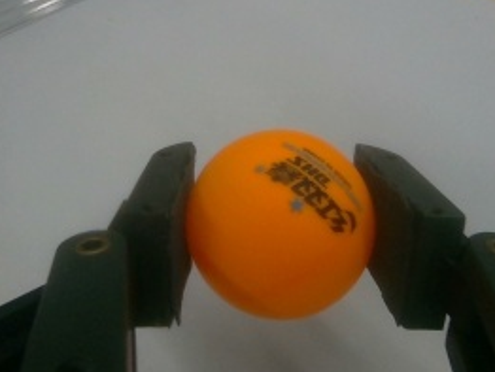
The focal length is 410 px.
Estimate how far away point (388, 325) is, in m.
0.131
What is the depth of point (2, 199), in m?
0.160
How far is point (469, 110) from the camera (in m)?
0.187
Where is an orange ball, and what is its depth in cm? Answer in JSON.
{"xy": [278, 212], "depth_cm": 6.7}
